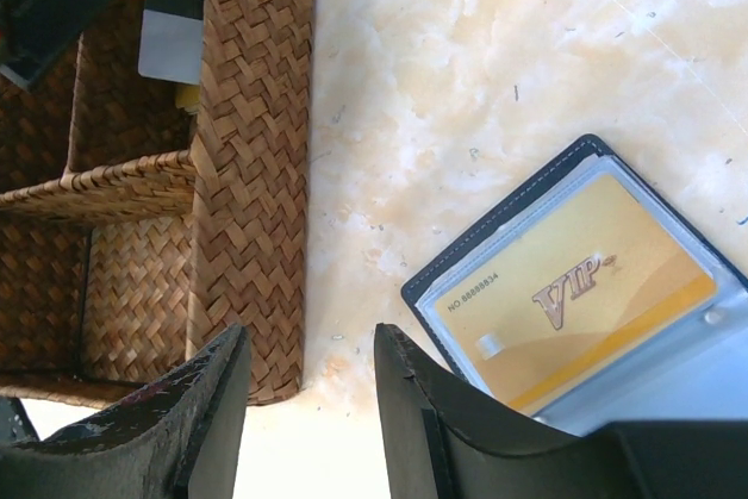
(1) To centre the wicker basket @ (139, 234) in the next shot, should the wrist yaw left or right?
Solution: left
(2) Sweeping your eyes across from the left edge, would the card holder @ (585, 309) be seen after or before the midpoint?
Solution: after
